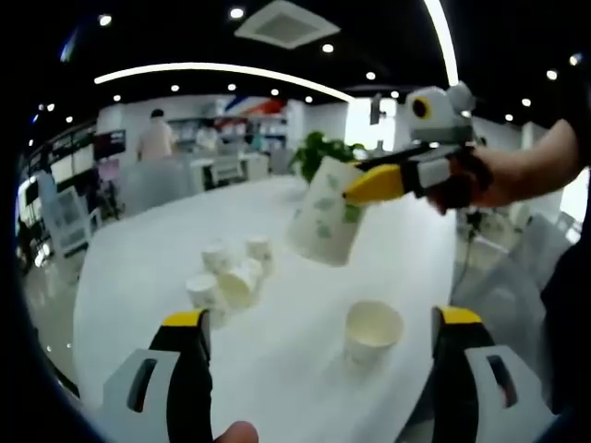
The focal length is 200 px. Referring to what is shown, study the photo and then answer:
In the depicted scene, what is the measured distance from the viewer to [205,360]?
6.7 centimetres

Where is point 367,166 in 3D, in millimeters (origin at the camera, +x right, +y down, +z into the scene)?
(59, -71, 216)

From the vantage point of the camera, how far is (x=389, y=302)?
349 mm

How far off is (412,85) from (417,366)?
5.127 metres

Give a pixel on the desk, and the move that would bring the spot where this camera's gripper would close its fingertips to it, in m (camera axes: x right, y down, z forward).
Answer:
[277, 360], offset (-0.054, 0.141, 0.109)

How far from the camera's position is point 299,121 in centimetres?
600.3

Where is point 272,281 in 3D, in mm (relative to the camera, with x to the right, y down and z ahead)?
(-91, 114, 394)

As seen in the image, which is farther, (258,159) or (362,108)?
(362,108)

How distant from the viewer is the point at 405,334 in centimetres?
27.5

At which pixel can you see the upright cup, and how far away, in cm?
[373,330], 20.3 cm

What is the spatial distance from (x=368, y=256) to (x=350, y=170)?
1.246ft

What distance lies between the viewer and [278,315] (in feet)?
1.033

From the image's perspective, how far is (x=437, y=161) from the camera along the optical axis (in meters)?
0.139

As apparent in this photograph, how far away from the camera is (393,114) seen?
4600 mm

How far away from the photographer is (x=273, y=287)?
14.85 inches

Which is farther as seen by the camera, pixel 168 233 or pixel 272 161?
pixel 272 161

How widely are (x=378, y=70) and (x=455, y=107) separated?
4841mm

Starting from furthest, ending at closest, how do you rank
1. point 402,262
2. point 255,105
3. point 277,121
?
1. point 277,121
2. point 255,105
3. point 402,262

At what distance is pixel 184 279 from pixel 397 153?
0.472m
